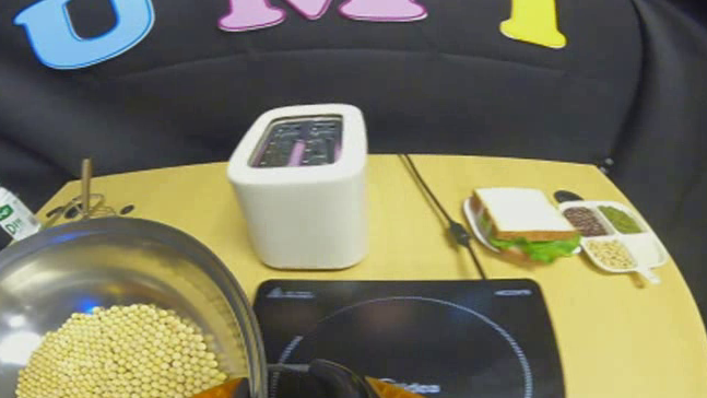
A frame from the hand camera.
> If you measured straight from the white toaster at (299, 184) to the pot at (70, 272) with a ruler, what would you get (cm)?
20.3cm
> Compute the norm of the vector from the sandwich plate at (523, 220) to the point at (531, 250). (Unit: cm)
4.0cm
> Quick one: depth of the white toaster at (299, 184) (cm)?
26.8cm
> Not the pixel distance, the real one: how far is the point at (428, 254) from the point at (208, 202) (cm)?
32.8cm
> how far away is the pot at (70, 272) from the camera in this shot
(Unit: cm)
17.2cm
